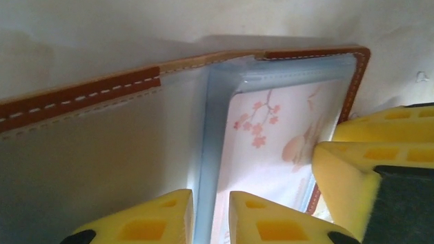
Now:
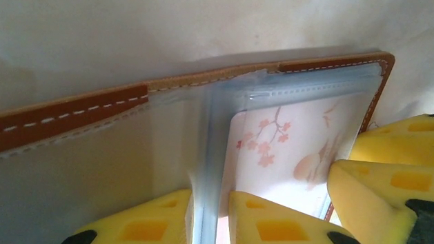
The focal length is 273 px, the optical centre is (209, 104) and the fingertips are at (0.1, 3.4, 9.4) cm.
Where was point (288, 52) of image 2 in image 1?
[272, 41]
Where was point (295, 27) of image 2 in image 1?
[278, 20]
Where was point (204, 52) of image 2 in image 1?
[197, 38]
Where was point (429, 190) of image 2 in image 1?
[394, 158]
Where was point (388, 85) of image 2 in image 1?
[366, 78]
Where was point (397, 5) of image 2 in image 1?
[369, 3]
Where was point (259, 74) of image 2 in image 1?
[247, 60]
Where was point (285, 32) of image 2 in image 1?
[269, 24]
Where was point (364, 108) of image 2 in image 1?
[342, 94]
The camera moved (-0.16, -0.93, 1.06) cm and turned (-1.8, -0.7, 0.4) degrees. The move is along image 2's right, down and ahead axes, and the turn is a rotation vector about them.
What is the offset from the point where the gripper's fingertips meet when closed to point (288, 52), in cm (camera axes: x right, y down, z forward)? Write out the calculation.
Same point in image 1: (272, 41)
Lens distortion: small
With the camera's turn undone = (272, 41) rotated by (1.8, 0.7, -0.4) degrees = (276, 31)
Shift in y = 31 - 52 = -21 px
Pixels from centre = 31 - 104 = -73 px
Depth = (focal length * move down - pixels from centre * move ahead) / shift = (273 * (-0.93) - (-73) * 1.06) / (-21) = (-253.89 - (-77.38)) / (-21) = -176.51 / (-21) = 8.4 cm
Right of the camera = (x - centre x) * depth / focal length = (288 - 209) * 8.4 / 273 = 2.4 cm
Down from the camera = (y - centre y) * depth / focal length = (52 - 104) * 8.4 / 273 = -1.6 cm
From the fingertips = (right, down, depth) - fingertips = (2.4, -1.6, 8.4) - (0.1, 3.4, 9.4) = (2.3, -5.0, -1.0) cm
Would closing now pinch that exact spot? no
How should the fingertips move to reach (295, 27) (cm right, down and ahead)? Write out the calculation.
Same point in image 1: (278, 20)
Lens distortion: small, but the point shifts too little to triangulate reliably
Estimated depth ≈ 8.4 cm
Right of the camera = (x - centre x) * depth / focal length = (295 - 209) * 8.4 / 273 = 2.6 cm
Down from the camera = (y - centre y) * depth / focal length = (27 - 104) * 8.4 / 273 = -2.4 cm
From the fingertips = (right, down, depth) - fingertips = (2.6, -2.4, 8.4) - (0.1, 3.4, 9.4) = (2.5, -5.8, -1.0) cm
Would closing now pinch that exact spot? no
